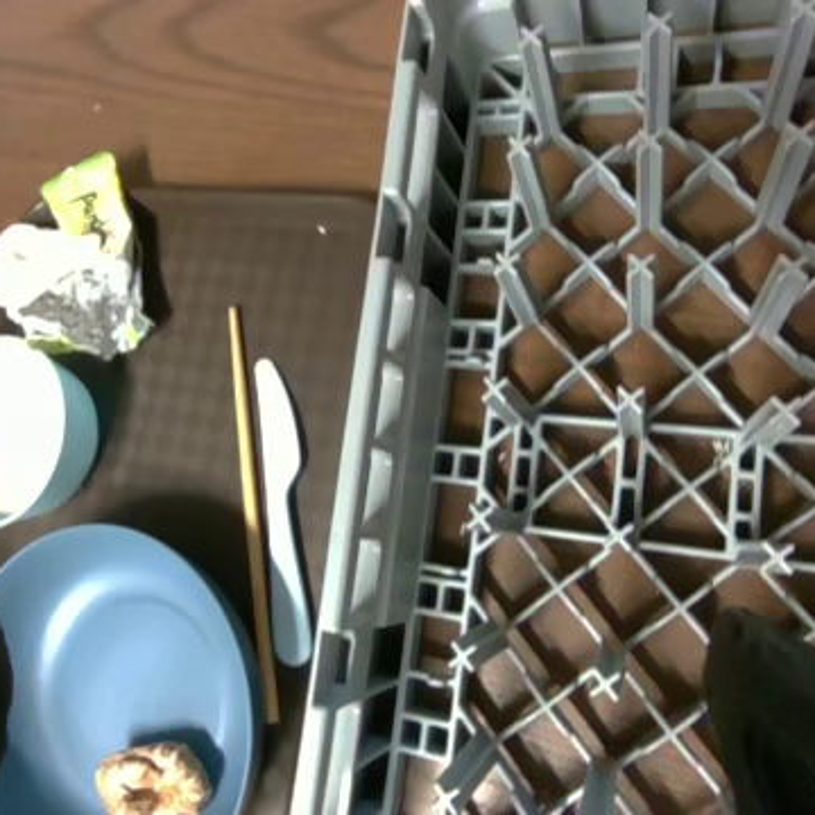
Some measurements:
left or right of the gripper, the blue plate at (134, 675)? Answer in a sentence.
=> For the blue plate, it's left.
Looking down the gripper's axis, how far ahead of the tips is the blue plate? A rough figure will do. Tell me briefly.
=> Around 25 cm to go.
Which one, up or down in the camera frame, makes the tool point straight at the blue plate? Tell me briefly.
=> Direction: down.
